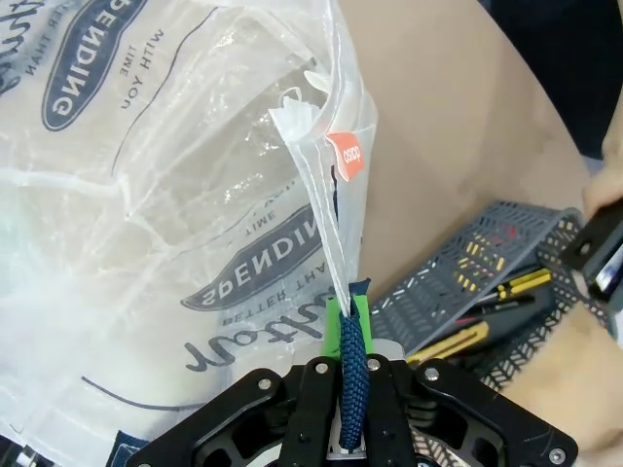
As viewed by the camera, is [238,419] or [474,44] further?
[474,44]

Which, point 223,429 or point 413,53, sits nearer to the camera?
point 223,429

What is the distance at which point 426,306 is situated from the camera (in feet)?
1.02

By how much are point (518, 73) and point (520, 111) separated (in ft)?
0.16

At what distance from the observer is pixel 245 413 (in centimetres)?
8.9

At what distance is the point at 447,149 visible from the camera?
376 mm

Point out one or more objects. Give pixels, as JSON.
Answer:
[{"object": "basket", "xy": [467, 282]}]

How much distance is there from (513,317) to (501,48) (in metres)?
0.34

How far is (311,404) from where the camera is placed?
9.0 cm

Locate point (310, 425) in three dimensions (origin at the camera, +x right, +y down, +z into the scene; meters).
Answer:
(0.000, 0.047, 0.081)

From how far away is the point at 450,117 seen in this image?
36.5 centimetres

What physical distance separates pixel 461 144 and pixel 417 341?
0.781ft

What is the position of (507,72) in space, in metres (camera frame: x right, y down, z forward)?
(0.243, -0.208, 0.355)

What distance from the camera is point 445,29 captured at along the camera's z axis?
1.097 feet

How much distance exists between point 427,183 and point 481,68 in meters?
0.16

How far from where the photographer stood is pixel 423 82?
35.1cm

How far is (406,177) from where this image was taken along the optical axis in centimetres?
37.8
